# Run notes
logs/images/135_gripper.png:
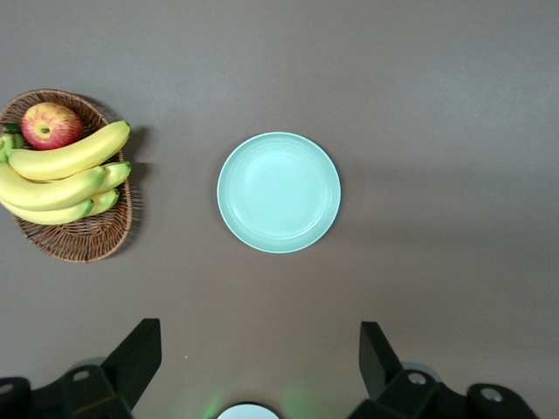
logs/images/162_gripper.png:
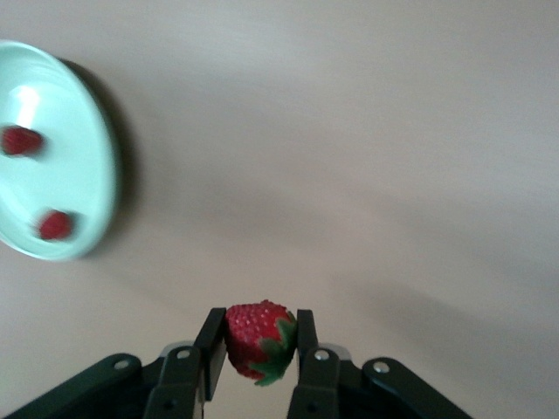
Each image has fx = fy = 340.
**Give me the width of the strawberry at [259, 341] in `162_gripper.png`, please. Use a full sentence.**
A gripper closing on the strawberry at [259, 341] in `162_gripper.png` needs an opening of about 0.03 m.

